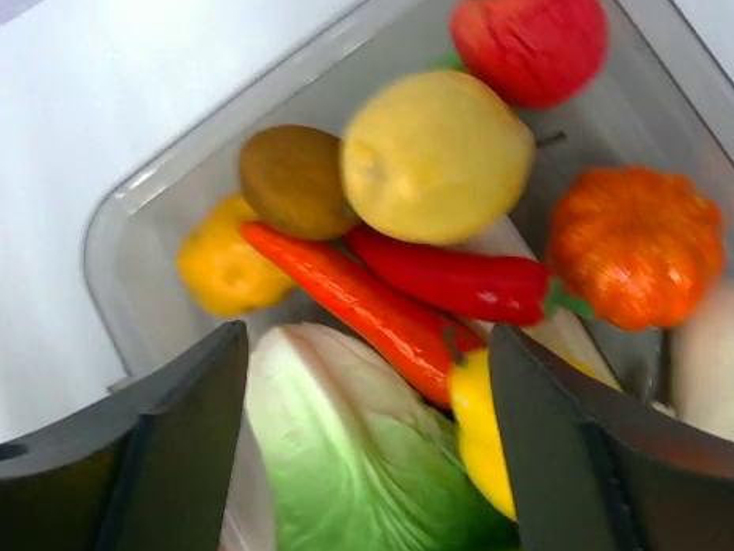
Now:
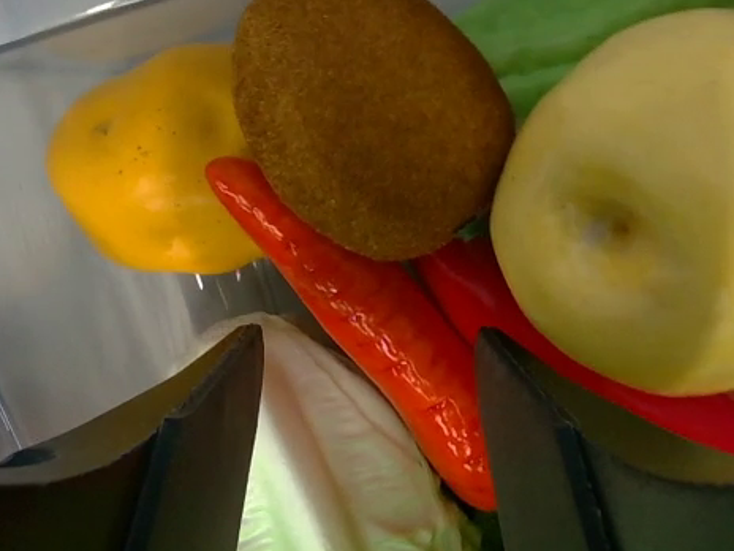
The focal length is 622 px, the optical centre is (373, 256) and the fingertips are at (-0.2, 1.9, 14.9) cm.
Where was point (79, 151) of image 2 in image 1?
[188, 250]
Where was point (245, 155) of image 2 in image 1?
[258, 219]
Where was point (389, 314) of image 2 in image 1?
[339, 273]
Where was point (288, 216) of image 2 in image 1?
[280, 238]
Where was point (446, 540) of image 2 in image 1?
[427, 425]
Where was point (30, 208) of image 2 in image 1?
[171, 297]
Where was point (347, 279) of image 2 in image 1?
[313, 259]
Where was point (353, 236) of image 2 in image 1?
[306, 231]
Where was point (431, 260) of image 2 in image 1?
[351, 239]
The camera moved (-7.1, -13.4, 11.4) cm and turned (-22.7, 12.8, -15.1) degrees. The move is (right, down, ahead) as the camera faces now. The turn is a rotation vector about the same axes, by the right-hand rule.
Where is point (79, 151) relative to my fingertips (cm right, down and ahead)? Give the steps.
In image 1: (188, 250)
Lens distortion: small
With the camera's turn undone = (188, 250) rotated by (22.7, -12.8, 15.1) degrees = (38, -108)
Parallax in y = -108 - 151 = -259 px
Pixels from centre = -108 - 256 = -364 px
Depth = (focal length * move down - pixels from centre * move ahead) / parallax = (622 * (-13.4) - (-364) * 11.4) / (-259) = (-8334.8 - (-4149.6)) / (-259) = -4185.2 / (-259) = 16.2 cm
Right of the camera = (x - centre x) * depth / focal length = (79 - 373) * 16.2 / 622 = -7.7 cm
Down from the camera = (y - centre y) * depth / focal length = (151 - 256) * 16.2 / 622 = -2.7 cm
From the fingertips = (right, down, depth) - fingertips = (-7.7, -2.7, 16.2) - (-0.2, 1.9, 14.9) = (-7.5, -4.6, 1.3) cm
Between the fingers? no
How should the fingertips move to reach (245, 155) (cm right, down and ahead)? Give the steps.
In image 1: (258, 219)
Lens distortion: small
With the camera's turn undone = (258, 219) rotated by (22.7, -12.8, 15.1) degrees = (134, -118)
Parallax in y = -118 - 155 = -273 px
Pixels from centre = -118 - 256 = -374 px
Depth = (focal length * move down - pixels from centre * move ahead) / parallax = (622 * (-13.4) - (-374) * 11.4) / (-273) = (-8334.8 - (-4263.6)) / (-273) = -4071.2 / (-273) = 14.9 cm
Right of the camera = (x - centre x) * depth / focal length = (245 - 373) * 14.9 / 622 = -3.1 cm
Down from the camera = (y - centre y) * depth / focal length = (155 - 256) * 14.9 / 622 = -2.4 cm
From the fingertips = (right, down, depth) - fingertips = (-3.1, -2.4, 14.9) - (-0.2, 1.9, 14.9) = (-2.9, -4.3, 0.0) cm
Between the fingers? no
